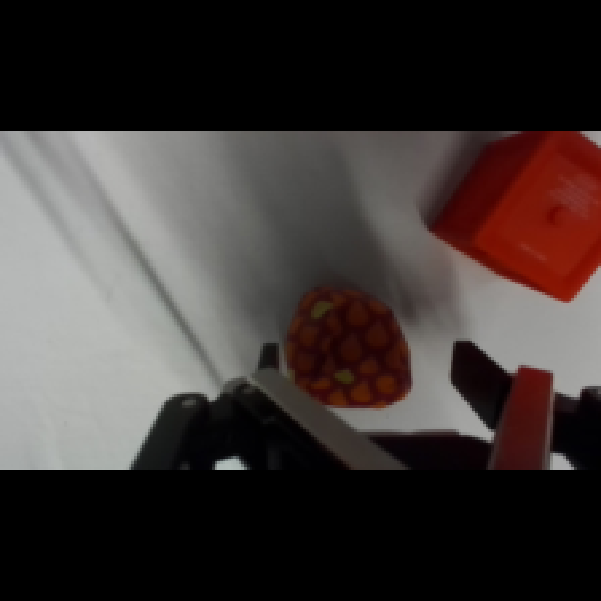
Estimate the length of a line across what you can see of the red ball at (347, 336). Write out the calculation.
Physical span ≈ 6.1 cm
Edges: (347, 291), (347, 406)
Apparent span = 406 - 291 = 115 px
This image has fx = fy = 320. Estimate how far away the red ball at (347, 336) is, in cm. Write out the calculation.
Depth = focal length * physical span / apparent span = 320 * 6.1 / 115 = 17.0 cm
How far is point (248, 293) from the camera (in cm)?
19.7
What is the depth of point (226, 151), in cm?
17.4
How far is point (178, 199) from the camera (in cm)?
18.2
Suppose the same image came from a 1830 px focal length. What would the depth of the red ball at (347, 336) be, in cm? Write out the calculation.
Depth = focal length * physical span / apparent span = 1830 * 6.1 / 115 = 97.1 cm
